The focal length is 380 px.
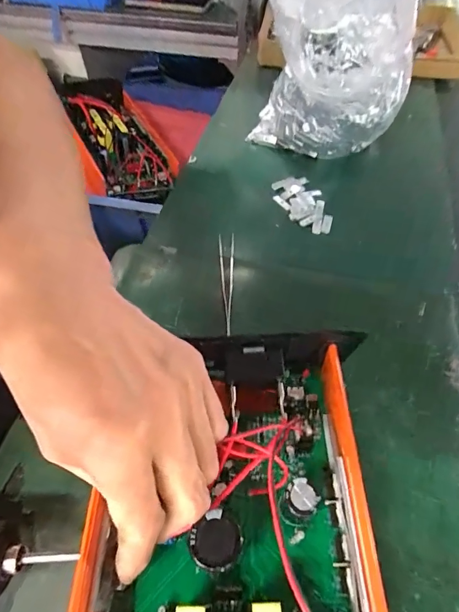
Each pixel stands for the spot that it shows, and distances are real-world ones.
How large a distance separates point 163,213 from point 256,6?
35.8cm

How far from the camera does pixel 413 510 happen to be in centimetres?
21.8

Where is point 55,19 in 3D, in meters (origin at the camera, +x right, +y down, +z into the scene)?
(-0.322, -0.535, 0.733)

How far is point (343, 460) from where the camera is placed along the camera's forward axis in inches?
7.94

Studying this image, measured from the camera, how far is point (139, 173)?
68.3cm

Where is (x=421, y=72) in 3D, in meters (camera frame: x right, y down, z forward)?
(0.281, -0.338, 0.554)

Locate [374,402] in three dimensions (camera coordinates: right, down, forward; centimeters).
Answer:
(10.2, 6.8, 26.2)

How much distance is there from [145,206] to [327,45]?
0.336 metres

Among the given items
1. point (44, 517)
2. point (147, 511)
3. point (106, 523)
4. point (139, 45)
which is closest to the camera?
point (147, 511)

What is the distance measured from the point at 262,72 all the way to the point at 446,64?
0.861ft

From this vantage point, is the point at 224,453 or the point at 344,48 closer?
the point at 224,453

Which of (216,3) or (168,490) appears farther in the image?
(216,3)

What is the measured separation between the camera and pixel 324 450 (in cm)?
22.8

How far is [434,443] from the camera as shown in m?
0.240

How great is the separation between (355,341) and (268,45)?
0.515m

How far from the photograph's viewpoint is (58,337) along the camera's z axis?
0.156 metres

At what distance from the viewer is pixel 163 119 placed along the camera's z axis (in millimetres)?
847

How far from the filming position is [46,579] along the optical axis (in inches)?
8.04

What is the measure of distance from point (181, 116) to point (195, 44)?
14.7cm

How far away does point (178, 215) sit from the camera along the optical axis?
2.034 feet

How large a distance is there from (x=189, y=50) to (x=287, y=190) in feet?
1.716

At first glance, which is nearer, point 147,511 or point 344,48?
point 147,511

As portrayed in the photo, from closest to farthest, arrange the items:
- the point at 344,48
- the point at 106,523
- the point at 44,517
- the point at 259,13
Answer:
the point at 106,523 → the point at 44,517 → the point at 344,48 → the point at 259,13
